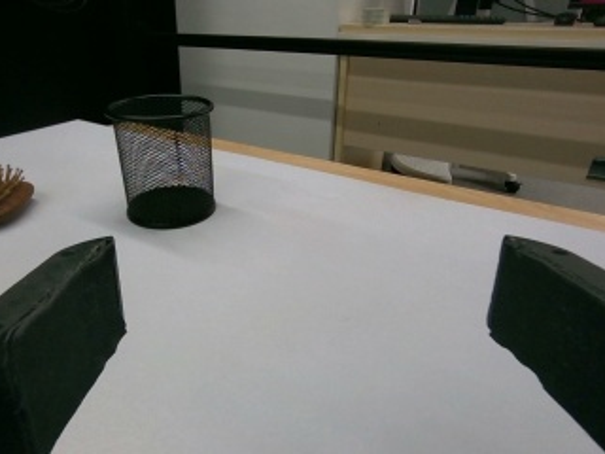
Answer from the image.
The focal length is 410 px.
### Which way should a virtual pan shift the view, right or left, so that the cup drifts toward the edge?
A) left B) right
B)

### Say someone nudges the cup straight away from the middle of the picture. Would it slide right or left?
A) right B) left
B)

